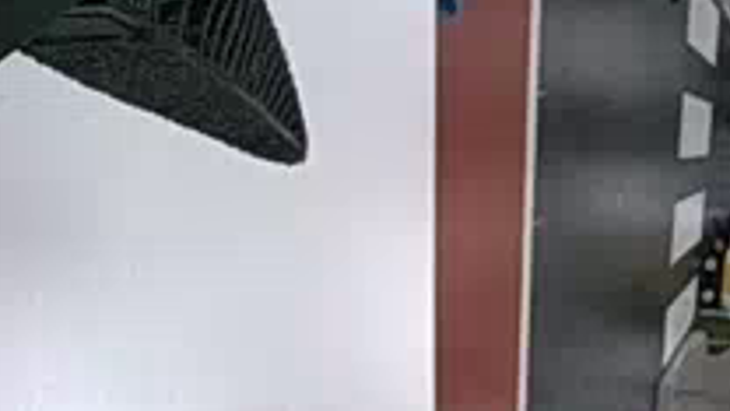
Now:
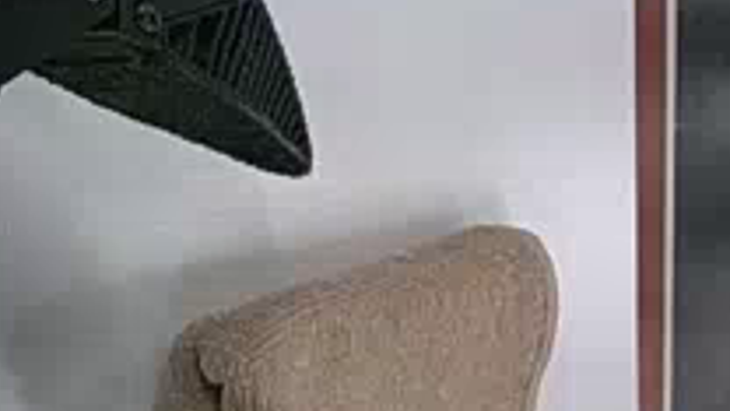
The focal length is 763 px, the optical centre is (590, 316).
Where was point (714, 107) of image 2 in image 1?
[573, 197]
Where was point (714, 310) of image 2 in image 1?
[569, 397]
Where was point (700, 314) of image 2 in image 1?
[555, 401]
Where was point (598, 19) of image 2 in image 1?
[397, 238]
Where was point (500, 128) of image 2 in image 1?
[291, 353]
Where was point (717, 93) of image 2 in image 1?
[576, 190]
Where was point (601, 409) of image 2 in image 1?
out of view
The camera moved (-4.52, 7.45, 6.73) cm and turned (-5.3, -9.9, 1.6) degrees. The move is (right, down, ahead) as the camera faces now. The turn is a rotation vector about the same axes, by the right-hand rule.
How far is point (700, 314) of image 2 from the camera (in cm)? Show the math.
In image 1: (555, 401)
Lens distortion: small
With the camera's turn undone = (555, 401) rotated by (5.3, 9.9, -1.6) degrees = (689, 329)
Disparity in y = 329 - 314 = 15 px
Pixels from centre = 329 - 316 = 13 px
Depth = (focal length · move down - pixels from centre · move ahead) / disparity = (763 · 7.45 - 13 · 6.73) / 15 = (5684.35 - 87.49) / 15 = 5596.86 / 15 = 373.1 cm
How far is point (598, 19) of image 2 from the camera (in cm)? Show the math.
In image 1: (397, 238)
Lens distortion: small
With the camera's turn undone = (397, 238) rotated by (5.3, 9.9, -1.6) degrees = (528, 172)
Disparity in y = 172 - 19 = 153 px
Pixels from centre = 172 - 316 = -144 px
Depth = (focal length · move down - pixels from centre · move ahead) / disparity = (763 · 7.45 - (-144) · 6.73) / 153 = (5684.35 - (-969.12)) / 153 = 6653.47 / 153 = 43.5 cm
